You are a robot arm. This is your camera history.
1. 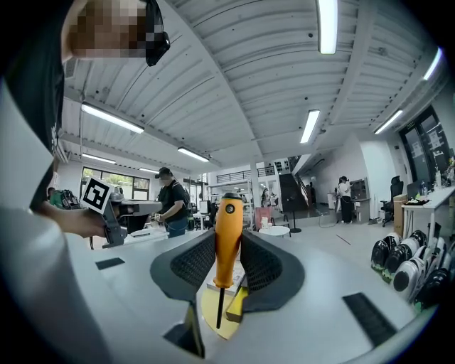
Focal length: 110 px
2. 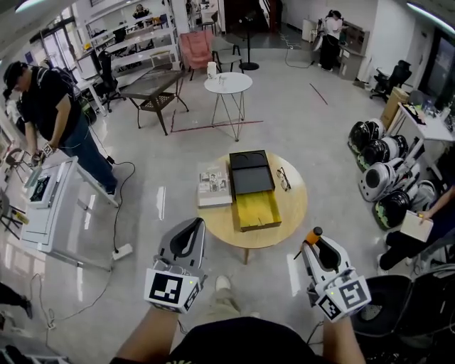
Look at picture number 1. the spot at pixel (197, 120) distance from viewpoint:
216cm.
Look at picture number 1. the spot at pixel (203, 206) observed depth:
363cm.
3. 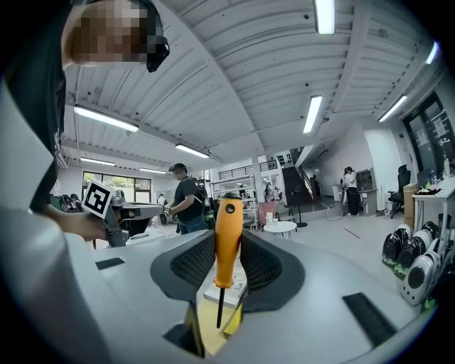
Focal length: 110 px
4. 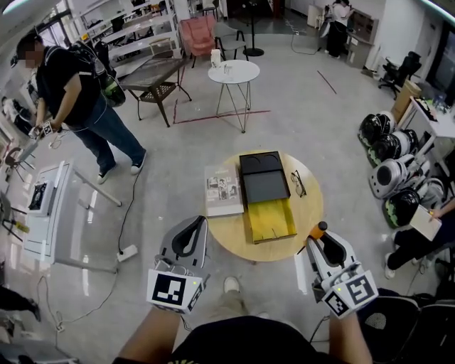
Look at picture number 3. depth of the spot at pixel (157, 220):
524cm.
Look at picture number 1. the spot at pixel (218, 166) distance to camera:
508cm.
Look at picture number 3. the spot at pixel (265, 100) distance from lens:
177cm.
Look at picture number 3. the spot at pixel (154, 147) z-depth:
302cm.
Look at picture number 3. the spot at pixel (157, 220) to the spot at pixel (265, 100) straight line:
697cm.
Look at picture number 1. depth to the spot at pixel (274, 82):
130cm.
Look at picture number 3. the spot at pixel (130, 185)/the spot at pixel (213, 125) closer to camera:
The spot at pixel (213, 125).
